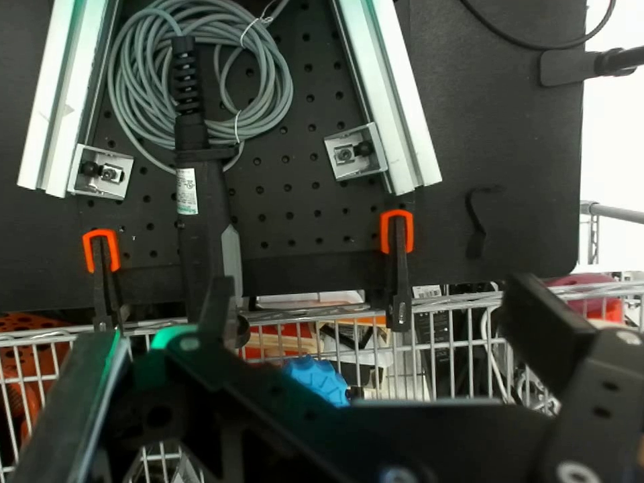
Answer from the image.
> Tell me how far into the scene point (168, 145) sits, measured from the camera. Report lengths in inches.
The distance between the lens and point (168, 145) is 16.8 in.
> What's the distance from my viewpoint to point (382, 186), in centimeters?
Looking through the camera, point (382, 186) is about 44.9 cm away.
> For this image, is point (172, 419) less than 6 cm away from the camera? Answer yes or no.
No
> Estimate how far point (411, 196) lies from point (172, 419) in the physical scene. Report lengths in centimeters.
The segment joining point (172, 419) and point (411, 196) has a length of 36.9 cm.
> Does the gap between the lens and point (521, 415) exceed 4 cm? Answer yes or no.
Yes
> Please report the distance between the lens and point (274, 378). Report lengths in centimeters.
Measured from the camera, point (274, 378) is 9.1 cm away.
